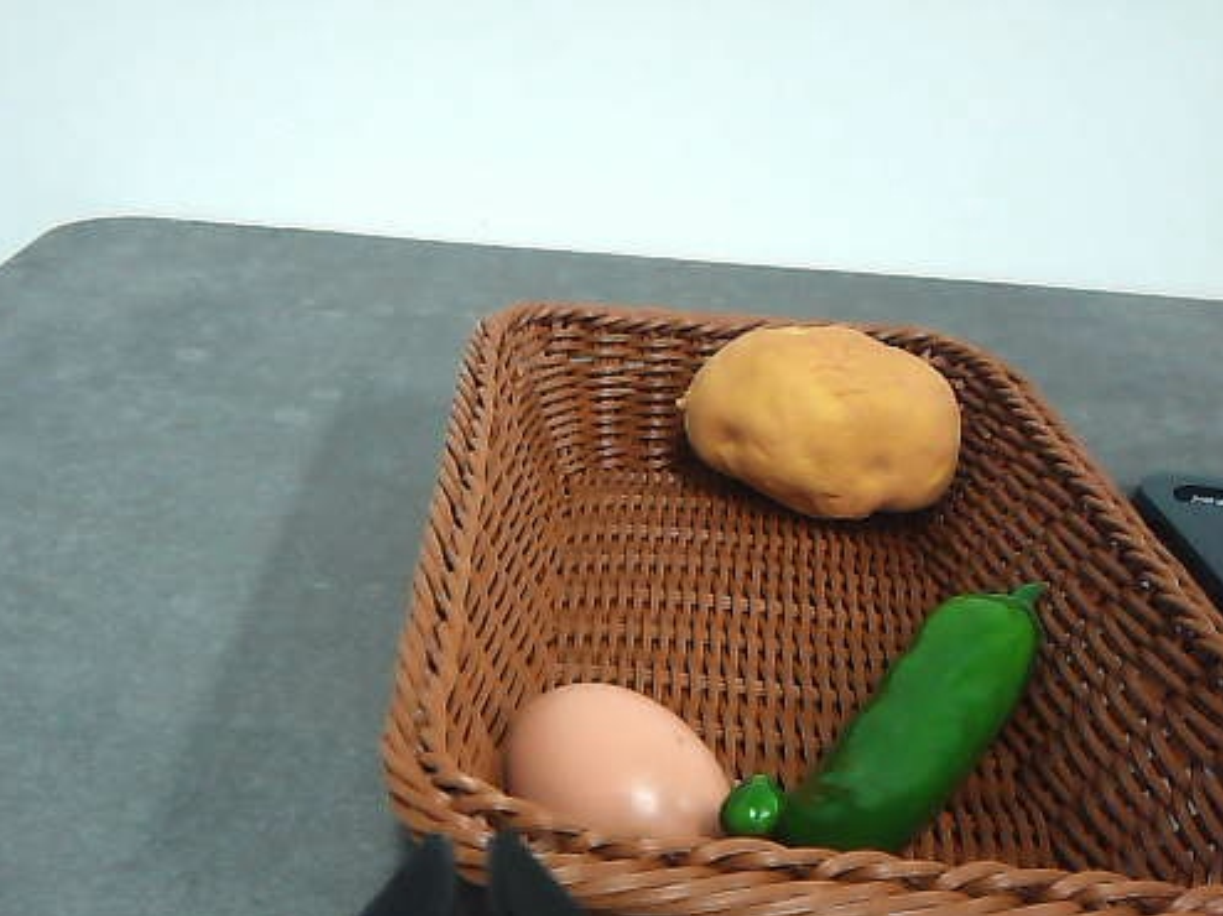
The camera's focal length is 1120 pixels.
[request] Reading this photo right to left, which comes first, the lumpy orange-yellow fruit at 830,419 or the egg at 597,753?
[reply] The lumpy orange-yellow fruit.
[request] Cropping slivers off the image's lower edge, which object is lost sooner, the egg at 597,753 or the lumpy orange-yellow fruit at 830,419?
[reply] The egg.
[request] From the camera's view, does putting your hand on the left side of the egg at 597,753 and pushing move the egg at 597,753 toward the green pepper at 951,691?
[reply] Yes.
